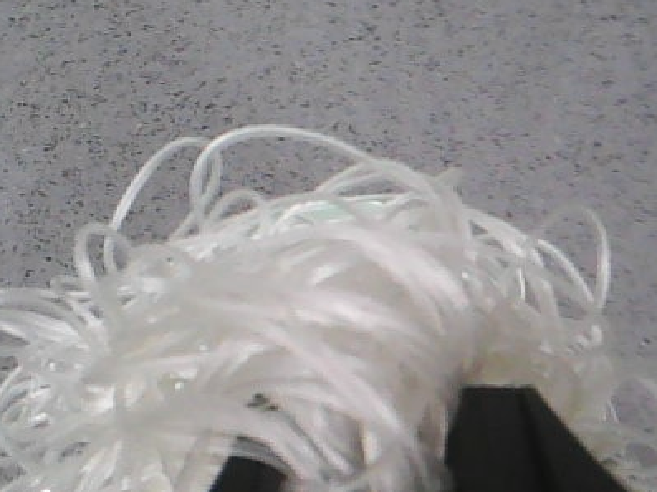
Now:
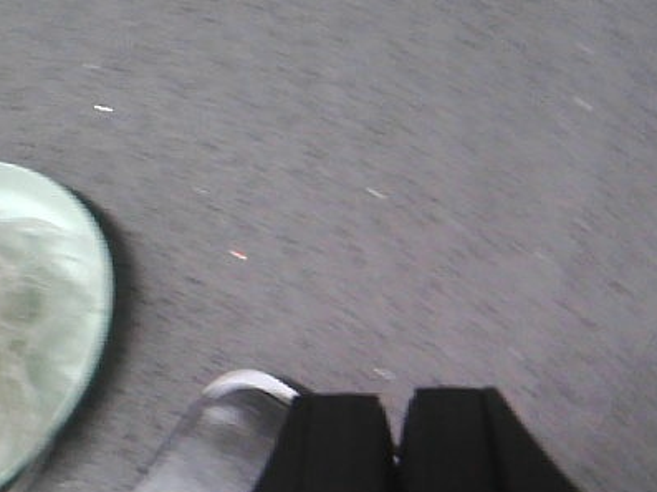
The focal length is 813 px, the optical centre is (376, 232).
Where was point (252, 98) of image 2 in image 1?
out of view
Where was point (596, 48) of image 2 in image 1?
out of view
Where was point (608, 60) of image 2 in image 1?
out of view
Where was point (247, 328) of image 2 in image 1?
out of view
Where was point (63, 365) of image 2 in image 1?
hidden
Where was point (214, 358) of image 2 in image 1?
out of view
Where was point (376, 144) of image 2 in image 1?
out of view
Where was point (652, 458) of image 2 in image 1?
out of view
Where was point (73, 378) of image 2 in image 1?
out of view
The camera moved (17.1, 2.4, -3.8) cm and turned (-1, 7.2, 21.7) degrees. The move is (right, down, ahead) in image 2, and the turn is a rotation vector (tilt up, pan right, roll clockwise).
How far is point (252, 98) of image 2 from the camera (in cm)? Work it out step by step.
In image 1: out of view, so can't triangulate
Depth by eye ~ 44.2 cm
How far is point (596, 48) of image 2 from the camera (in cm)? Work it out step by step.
In image 1: out of view, so can't triangulate
Depth by eye ~ 44.0 cm
